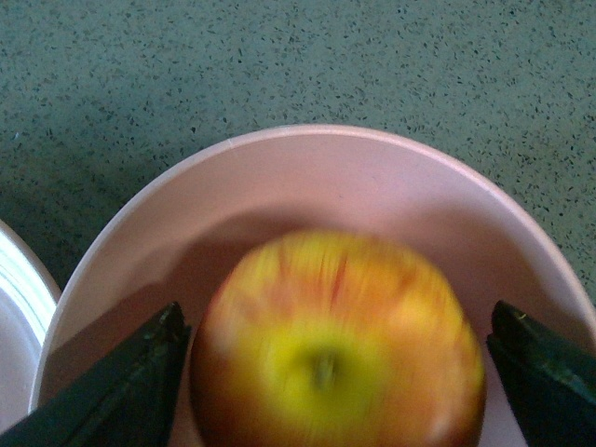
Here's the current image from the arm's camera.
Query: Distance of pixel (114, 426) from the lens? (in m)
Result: Estimated at 0.067 metres.
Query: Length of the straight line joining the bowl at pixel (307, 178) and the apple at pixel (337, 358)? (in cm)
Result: They're about 5.7 centimetres apart.
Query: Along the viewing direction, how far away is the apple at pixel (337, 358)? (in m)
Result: 0.074 metres.
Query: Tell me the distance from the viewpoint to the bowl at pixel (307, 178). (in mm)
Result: Its depth is about 113 millimetres.
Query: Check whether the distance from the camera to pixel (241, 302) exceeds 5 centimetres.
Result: yep
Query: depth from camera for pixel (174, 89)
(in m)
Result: It's about 0.169 metres away.
